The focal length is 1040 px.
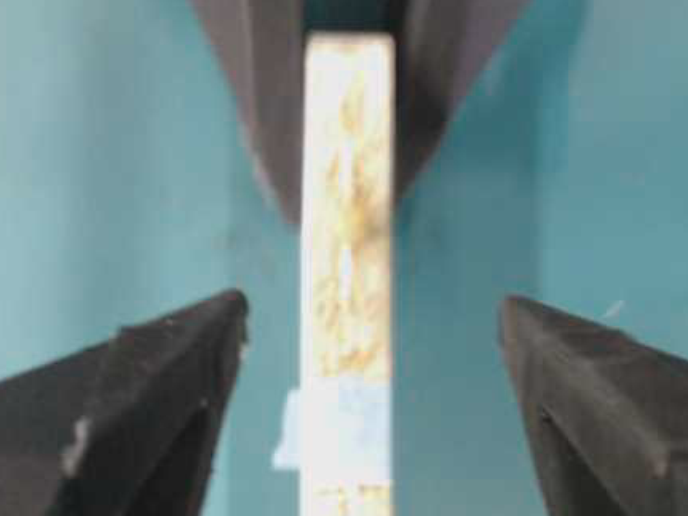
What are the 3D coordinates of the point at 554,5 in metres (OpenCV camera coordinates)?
(0.055, -0.066, 0.271)

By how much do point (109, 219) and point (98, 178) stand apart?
11 millimetres

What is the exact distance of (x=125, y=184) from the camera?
0.860ft

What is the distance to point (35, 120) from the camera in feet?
0.859

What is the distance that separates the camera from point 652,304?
264mm

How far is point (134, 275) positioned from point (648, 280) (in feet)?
0.429

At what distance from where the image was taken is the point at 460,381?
0.262 metres

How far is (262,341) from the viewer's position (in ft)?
0.855

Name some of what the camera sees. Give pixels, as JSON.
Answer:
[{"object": "board", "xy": [345, 227]}]

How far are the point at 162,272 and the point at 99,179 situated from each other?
0.028m

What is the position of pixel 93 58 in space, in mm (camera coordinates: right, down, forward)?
(-63, -50, 264)

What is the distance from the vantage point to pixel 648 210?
0.875 ft

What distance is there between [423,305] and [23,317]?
9.9 centimetres

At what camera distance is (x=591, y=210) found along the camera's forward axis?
0.872 ft

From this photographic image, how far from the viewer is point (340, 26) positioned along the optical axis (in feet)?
0.887
